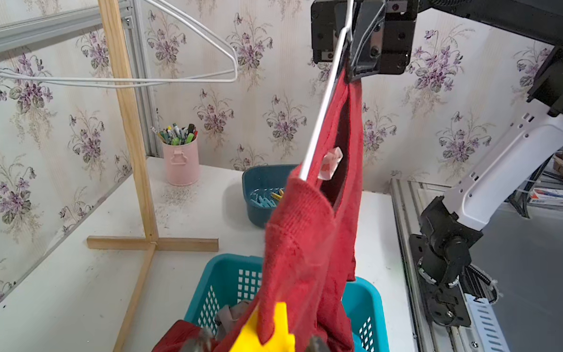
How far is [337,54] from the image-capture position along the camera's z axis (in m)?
0.259

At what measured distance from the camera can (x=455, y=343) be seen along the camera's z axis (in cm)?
53.9

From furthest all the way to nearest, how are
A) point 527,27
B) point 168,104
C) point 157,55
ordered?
point 168,104 > point 157,55 > point 527,27

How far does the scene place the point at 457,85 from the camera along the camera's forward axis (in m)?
0.779

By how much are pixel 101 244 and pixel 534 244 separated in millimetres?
930

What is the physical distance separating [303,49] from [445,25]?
31.2 cm

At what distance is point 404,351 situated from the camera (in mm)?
525

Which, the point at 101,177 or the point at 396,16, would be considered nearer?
the point at 396,16

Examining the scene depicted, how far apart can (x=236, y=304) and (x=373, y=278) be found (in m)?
0.287

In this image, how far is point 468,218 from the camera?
542mm

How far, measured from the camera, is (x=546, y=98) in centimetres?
46.5

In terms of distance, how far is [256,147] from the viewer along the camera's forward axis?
3.114 feet

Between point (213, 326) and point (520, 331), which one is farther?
point (520, 331)

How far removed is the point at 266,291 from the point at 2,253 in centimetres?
68.1

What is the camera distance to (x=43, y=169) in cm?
62.1

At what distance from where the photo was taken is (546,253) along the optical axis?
28.38 inches

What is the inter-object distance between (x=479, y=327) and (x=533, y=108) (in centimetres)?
33.7

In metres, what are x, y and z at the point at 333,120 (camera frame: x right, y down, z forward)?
(0.039, -0.041, 0.251)

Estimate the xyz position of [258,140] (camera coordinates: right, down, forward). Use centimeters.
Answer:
(-7.3, -10.0, 93.7)

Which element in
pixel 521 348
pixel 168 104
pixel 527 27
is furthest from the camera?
pixel 168 104

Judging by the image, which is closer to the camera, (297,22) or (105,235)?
(105,235)

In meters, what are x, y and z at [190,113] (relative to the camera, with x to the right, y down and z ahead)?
(-0.277, -0.176, 0.933)

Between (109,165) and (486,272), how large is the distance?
35.62 inches
